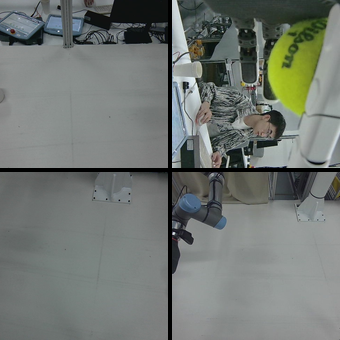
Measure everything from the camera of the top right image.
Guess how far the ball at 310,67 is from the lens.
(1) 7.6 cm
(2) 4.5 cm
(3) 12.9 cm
3
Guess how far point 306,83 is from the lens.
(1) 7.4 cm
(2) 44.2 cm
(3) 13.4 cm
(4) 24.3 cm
3
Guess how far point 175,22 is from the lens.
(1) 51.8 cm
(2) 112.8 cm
2
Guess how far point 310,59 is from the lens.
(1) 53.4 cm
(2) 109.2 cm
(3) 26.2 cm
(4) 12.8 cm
4
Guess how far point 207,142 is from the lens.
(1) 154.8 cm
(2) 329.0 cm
1
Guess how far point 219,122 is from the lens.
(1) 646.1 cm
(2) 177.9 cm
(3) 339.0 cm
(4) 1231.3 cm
2
